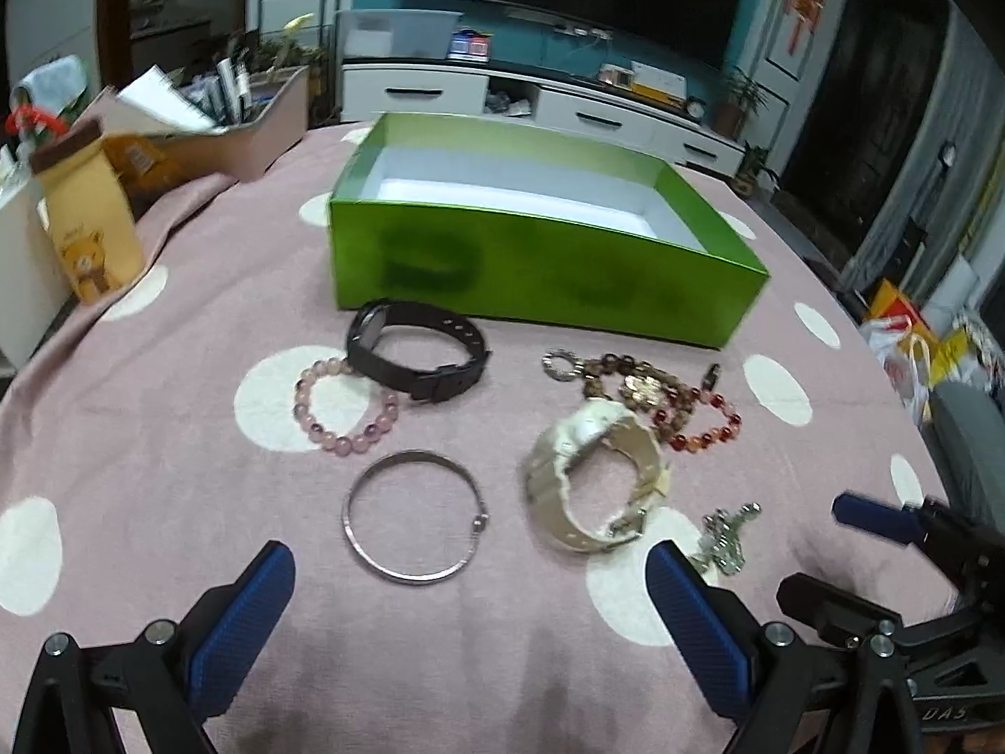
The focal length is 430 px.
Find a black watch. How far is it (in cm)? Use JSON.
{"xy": [443, 383], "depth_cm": 20.3}
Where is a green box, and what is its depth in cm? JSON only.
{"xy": [474, 216], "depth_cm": 19.8}
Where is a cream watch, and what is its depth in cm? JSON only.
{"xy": [605, 421], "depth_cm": 17.0}
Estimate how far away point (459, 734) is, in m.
0.127
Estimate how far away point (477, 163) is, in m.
0.350
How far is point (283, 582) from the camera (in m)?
0.100
